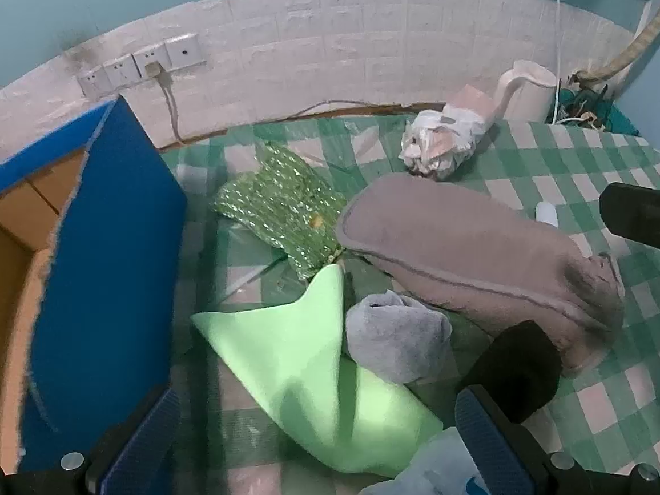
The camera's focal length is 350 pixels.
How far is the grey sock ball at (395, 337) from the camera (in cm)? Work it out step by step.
True size: about 6.0 cm
Edges: (347, 313), (444, 361)
Size in the image = sqrt((444 - 347)^2 + (361 - 313)^2) = 108 px
Depth = focal length * true size / size in the image = 350 * 6.0 / 108 = 19.4 cm
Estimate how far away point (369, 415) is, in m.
0.19
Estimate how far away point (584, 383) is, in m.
0.19
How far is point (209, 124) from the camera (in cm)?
83.8
